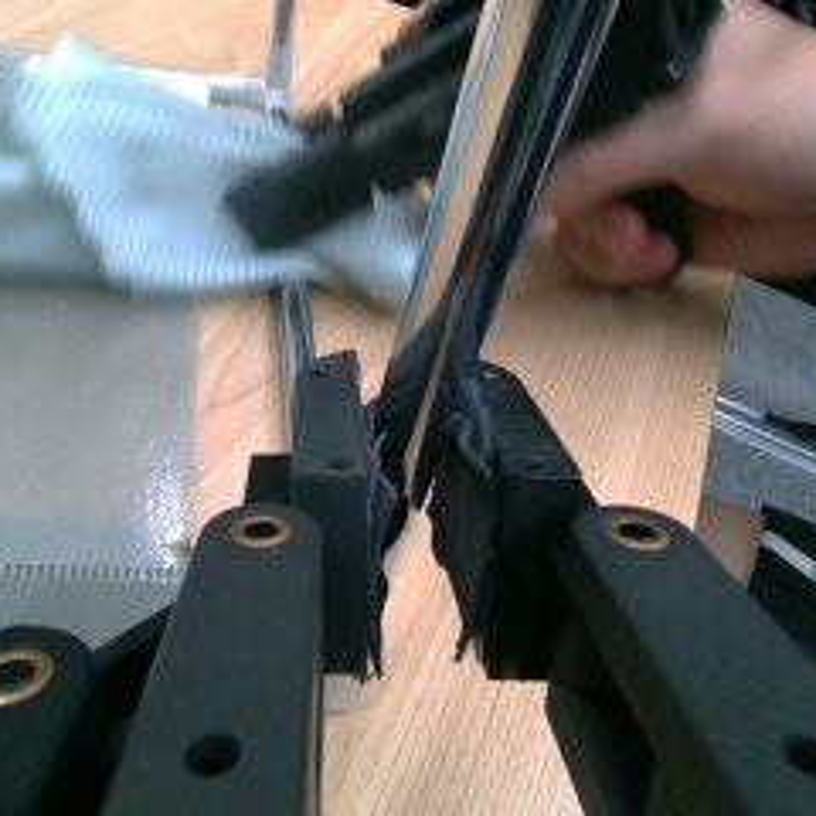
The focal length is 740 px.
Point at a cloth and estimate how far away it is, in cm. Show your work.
Pixel: (93, 171)
Edge pixels: (102, 58), (112, 282)
Span in pixels = sqrt((112 - 102)**2 + (282 - 58)**2) = 224 px
Physical span ~ 6.0 cm
Depth = focal length * physical span / span in pixels = 740 * 6.0 / 224 = 19.8 cm
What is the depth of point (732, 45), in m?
0.194
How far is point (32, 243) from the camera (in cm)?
20.5
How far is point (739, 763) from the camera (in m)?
0.048
